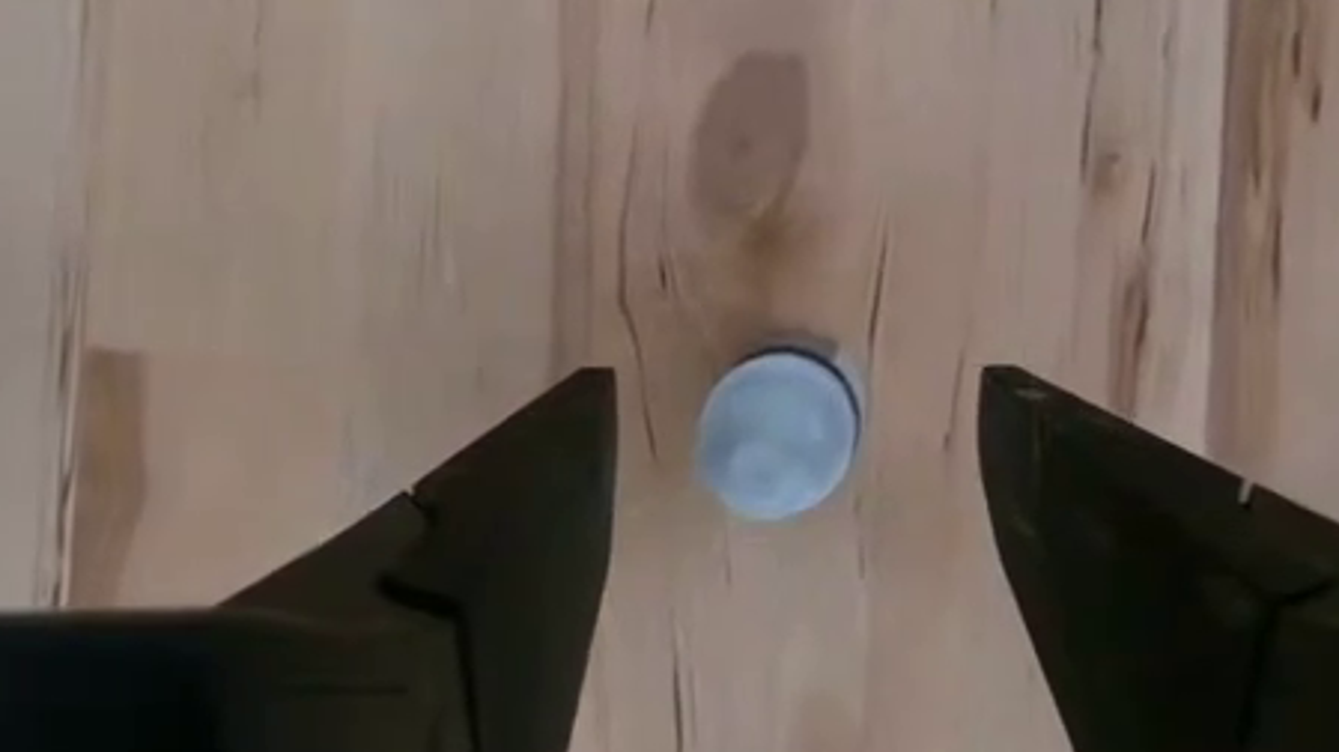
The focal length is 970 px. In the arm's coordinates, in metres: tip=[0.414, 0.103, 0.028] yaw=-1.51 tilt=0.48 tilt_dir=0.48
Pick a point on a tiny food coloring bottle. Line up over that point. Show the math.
Tiny food coloring bottle: pixel (782, 431)
Where the gripper would land: (811, 402)
Gap right in the picture ≈ -0.002 m
Gap up in the picture ≈ -0.003 m
Picture right, in the arm's axes = (cos(yaw), sin(yaw)) = (cos(-1.51), sin(-1.51)) = (0.061, -0.998)
Picture up, in the arm's axes = (-sin(yaw), cos(yaw)) = (0.998, 0.061)
Move = gap right × picture right + gap up × picture up = -0.002 × (0.061, -0.998) + (-0.003) × (0.998, 0.061) = (-0.003, 0.002) m
Target = tip + move = (0.414, 0.103) + (-0.003, 0.002) = (0.411, 0.105) m
Length of the move = √((-0.003)² + 0.002²) = 0.004 m
Already lined up (within 0.02 m)? 0.004 < 0.02, so yes
